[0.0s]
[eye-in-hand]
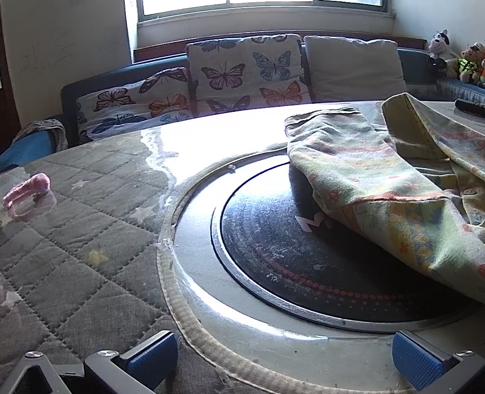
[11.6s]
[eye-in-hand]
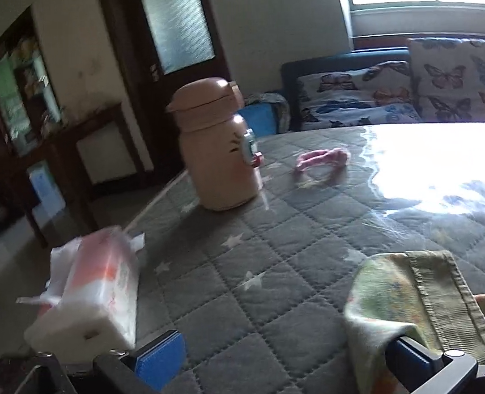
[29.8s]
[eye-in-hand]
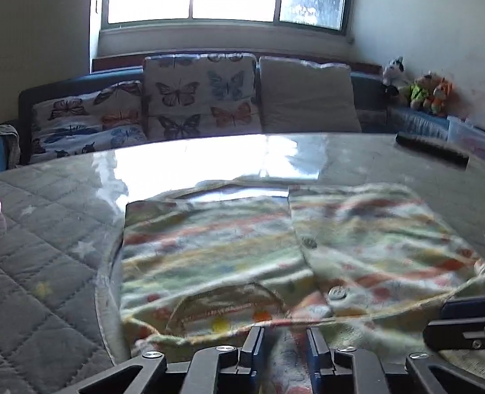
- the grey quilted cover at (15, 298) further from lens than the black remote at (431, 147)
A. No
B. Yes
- A. No
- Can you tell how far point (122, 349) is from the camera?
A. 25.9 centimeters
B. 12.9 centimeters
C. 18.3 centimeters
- C. 18.3 centimeters
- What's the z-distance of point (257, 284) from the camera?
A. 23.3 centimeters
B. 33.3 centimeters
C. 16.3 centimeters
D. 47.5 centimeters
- A. 23.3 centimeters
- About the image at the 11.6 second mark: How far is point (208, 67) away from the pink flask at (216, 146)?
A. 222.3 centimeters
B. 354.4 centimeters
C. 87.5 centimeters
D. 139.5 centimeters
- A. 222.3 centimeters
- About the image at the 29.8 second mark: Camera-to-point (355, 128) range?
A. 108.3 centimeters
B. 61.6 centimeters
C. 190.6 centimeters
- C. 190.6 centimeters
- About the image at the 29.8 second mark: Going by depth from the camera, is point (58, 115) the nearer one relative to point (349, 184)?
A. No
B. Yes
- A. No
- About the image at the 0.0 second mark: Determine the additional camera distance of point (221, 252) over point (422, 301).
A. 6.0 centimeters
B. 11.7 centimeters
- A. 6.0 centimeters
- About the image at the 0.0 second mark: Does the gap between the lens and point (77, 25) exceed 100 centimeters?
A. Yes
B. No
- A. Yes
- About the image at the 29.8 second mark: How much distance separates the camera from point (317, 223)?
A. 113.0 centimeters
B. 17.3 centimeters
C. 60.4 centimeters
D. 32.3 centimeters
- D. 32.3 centimeters
